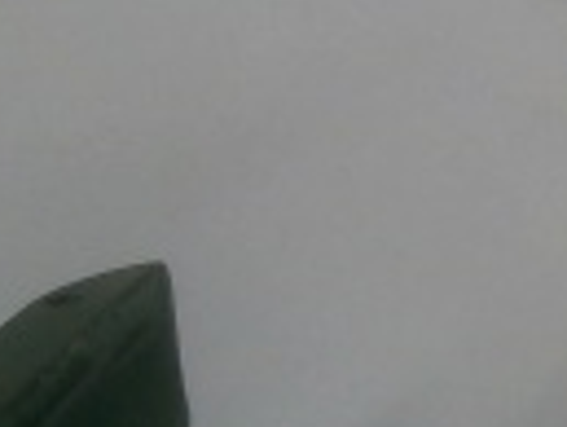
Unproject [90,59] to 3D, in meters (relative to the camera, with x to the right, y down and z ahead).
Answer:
(-0.034, -0.028, 0.186)

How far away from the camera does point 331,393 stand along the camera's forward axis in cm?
14.2

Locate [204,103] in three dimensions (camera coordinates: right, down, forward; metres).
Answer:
(-0.013, -0.020, 0.179)

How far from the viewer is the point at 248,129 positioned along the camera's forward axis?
0.574 ft

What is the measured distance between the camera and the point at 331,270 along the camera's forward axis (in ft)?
0.510

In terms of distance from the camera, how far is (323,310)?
15.1 centimetres

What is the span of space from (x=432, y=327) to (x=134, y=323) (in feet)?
0.234

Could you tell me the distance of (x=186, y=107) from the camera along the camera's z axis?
17.9 centimetres

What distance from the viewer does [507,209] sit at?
0.537ft

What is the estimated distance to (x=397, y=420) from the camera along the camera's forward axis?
0.138m

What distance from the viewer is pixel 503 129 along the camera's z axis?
175mm

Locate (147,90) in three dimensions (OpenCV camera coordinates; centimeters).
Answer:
(-2.3, -2.2, 18.1)

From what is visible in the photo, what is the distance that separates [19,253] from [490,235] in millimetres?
74

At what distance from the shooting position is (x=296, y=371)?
0.144 metres
